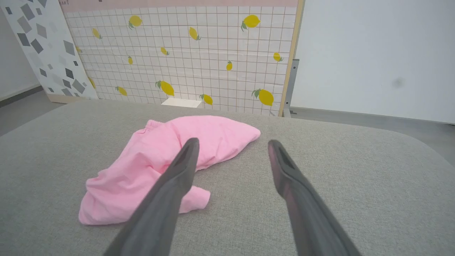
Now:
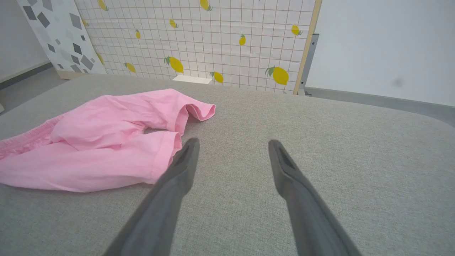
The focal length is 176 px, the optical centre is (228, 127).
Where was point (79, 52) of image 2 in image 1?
[71, 76]
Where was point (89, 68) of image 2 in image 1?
[81, 92]
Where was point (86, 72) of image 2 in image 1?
[77, 95]
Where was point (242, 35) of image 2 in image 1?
[229, 61]
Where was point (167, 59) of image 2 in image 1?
[159, 83]
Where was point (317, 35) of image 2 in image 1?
[297, 60]
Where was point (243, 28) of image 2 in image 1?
[229, 56]
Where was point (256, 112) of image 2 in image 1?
hidden
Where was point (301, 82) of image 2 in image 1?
[286, 103]
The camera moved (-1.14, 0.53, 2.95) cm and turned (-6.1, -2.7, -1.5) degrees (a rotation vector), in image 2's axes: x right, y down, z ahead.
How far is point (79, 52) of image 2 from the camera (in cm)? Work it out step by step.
Match in image 1: (71, 76)
Lens distortion: too large to triangulate
Depth ≈ 113.4 cm
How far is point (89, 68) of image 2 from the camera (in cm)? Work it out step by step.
Match in image 1: (81, 92)
Lens distortion: too large to triangulate
Depth ≈ 120.1 cm
